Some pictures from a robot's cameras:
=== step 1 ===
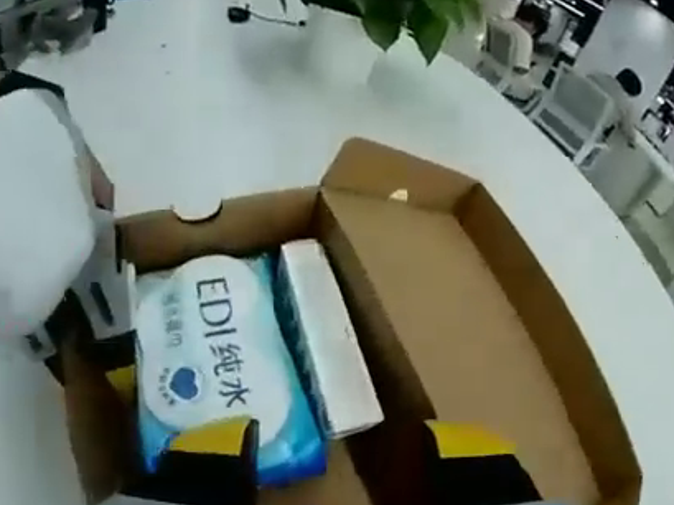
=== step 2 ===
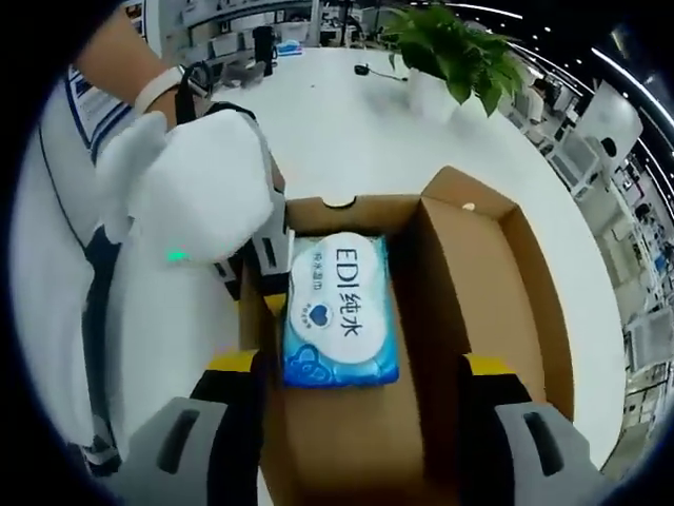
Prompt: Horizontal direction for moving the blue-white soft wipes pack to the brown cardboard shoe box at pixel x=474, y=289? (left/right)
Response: right

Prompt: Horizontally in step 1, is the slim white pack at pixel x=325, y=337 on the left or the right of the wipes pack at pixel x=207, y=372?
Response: right

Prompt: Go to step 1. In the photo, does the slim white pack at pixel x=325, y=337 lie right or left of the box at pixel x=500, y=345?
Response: left

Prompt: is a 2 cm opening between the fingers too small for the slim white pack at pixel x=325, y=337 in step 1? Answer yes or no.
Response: Yes.

